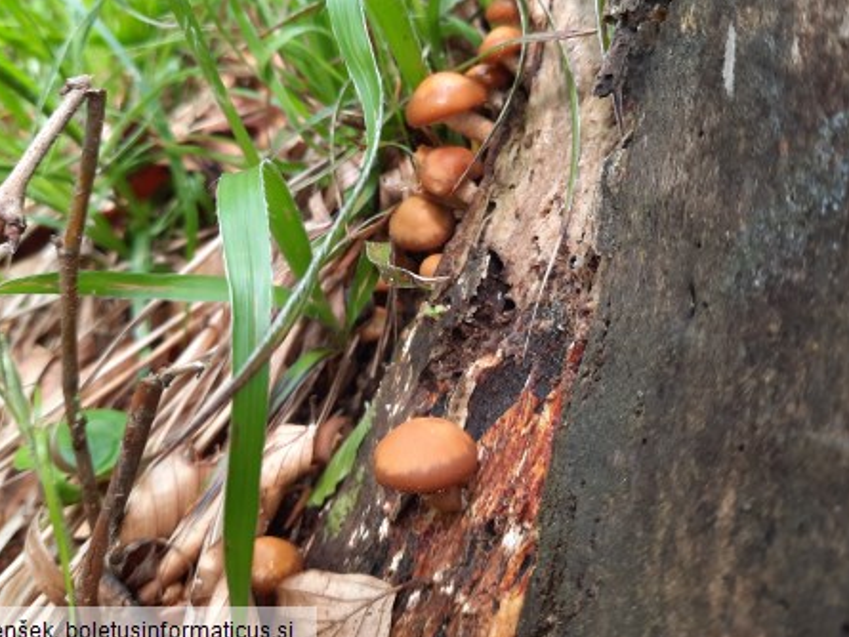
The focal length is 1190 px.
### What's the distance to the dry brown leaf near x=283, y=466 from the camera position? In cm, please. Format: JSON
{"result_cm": 32.6}

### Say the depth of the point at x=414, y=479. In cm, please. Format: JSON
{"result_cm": 27.1}

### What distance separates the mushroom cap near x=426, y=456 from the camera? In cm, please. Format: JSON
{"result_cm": 27.2}

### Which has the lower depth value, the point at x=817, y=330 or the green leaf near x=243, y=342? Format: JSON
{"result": "point at x=817, y=330"}

